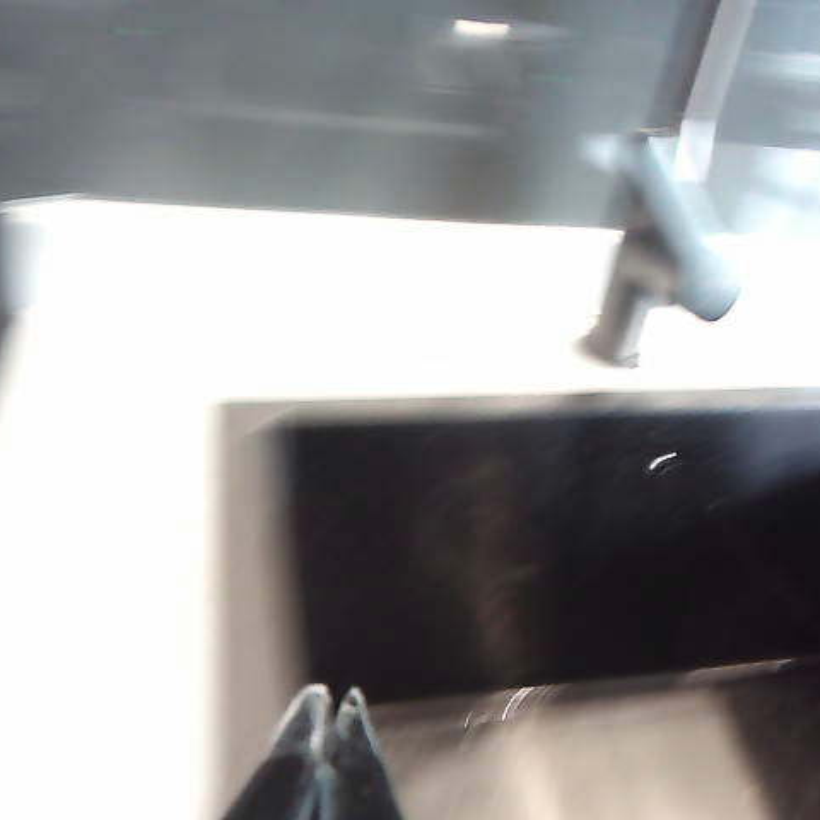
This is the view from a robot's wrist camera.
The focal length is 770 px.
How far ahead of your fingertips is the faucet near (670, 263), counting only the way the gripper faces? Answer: 12.2 in
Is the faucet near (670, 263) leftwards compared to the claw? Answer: nope
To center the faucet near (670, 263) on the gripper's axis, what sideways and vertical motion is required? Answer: right 5.3 in; down 1.7 in
